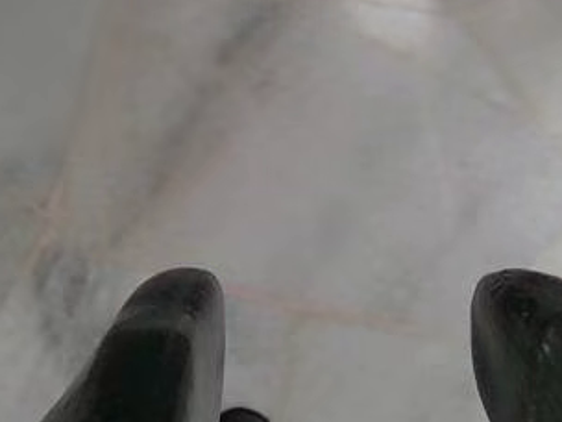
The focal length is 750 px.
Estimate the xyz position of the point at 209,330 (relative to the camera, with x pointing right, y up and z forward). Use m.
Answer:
(-0.009, -0.014, 0.088)

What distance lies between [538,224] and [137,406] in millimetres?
677

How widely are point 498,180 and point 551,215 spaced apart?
0.057 metres

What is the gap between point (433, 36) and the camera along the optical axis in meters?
0.741

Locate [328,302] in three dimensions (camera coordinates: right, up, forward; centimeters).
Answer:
(4.1, -8.3, 67.7)

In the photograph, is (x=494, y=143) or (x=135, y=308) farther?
(x=494, y=143)

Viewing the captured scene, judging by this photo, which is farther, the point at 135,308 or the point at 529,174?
the point at 529,174

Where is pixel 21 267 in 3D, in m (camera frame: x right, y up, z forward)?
(-0.247, -0.053, 0.688)

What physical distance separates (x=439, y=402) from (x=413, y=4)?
38.3cm

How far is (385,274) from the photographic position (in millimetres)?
682

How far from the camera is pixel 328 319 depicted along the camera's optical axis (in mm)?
673

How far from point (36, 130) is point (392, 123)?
347 mm

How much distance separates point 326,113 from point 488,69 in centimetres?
16.3

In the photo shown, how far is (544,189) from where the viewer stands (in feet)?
2.299

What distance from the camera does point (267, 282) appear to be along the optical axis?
68.2 cm

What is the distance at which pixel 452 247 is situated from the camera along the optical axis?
2.257 ft

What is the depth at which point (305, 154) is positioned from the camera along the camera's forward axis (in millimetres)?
711

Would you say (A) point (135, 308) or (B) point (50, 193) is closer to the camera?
(A) point (135, 308)

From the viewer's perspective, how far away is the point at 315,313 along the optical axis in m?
0.674

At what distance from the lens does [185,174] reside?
70.7cm

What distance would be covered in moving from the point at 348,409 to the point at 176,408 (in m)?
0.616
